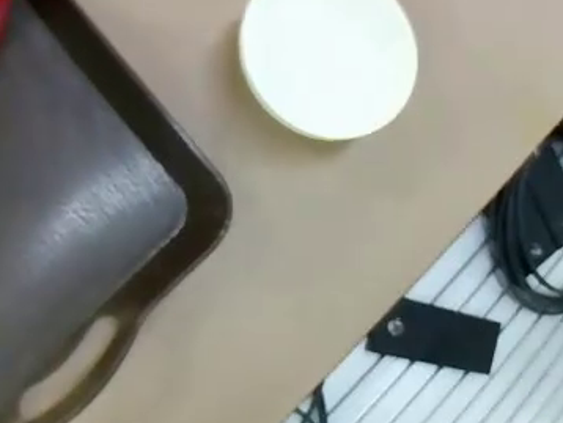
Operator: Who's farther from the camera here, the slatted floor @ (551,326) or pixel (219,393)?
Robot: The slatted floor @ (551,326)
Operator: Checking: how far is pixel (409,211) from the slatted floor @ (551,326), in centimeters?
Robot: 36.9 centimeters
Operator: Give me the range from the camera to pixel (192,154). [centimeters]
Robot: 33.5 centimeters
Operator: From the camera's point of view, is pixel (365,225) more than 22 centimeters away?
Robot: Yes
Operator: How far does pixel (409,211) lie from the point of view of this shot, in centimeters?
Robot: 40.5 centimeters
